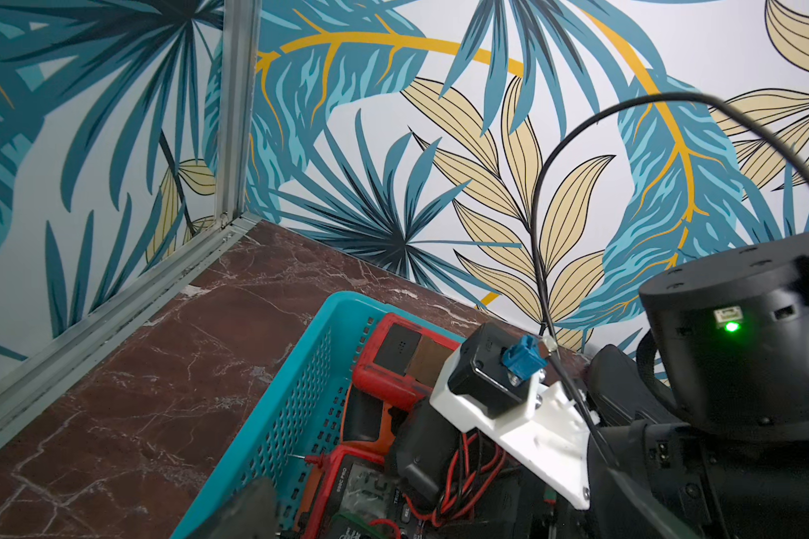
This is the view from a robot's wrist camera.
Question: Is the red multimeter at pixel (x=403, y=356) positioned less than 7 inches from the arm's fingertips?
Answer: no

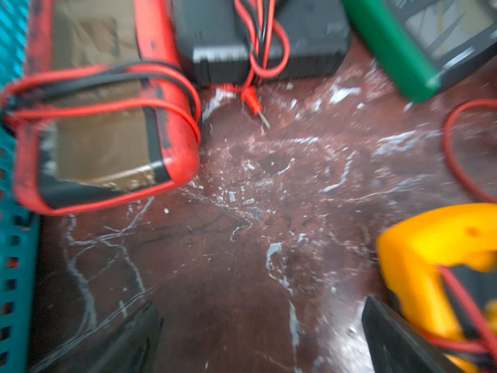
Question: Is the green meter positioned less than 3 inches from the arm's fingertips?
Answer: no

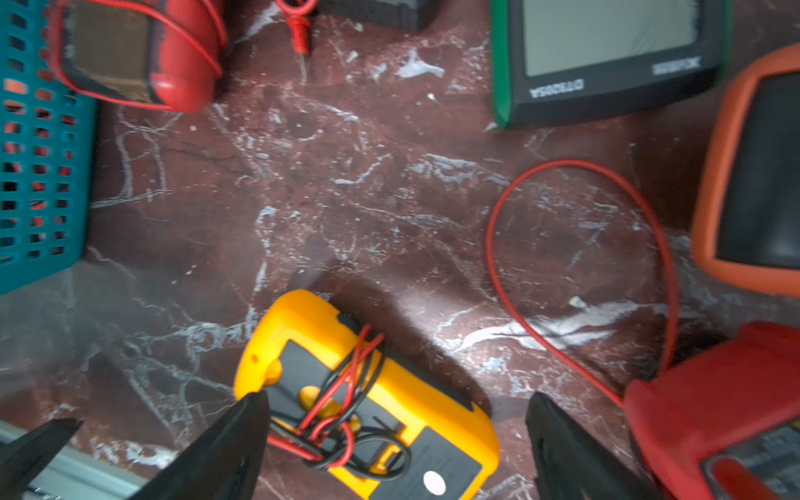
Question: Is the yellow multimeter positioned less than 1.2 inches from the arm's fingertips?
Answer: no

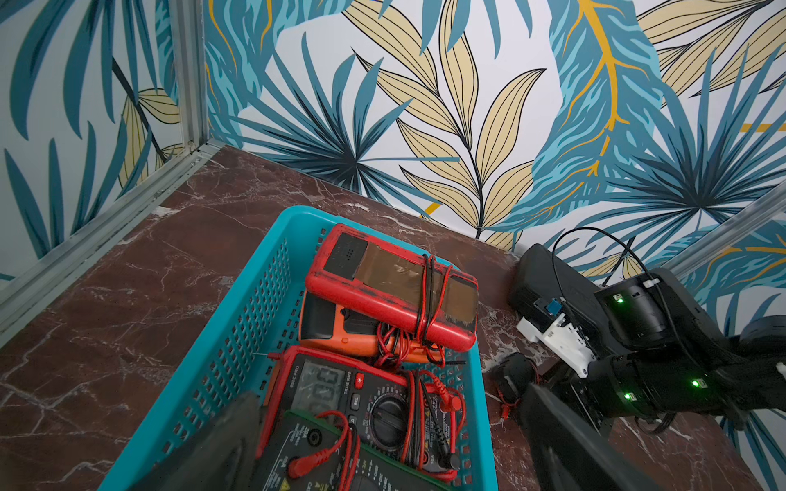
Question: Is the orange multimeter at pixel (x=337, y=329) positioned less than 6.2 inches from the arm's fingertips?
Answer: no

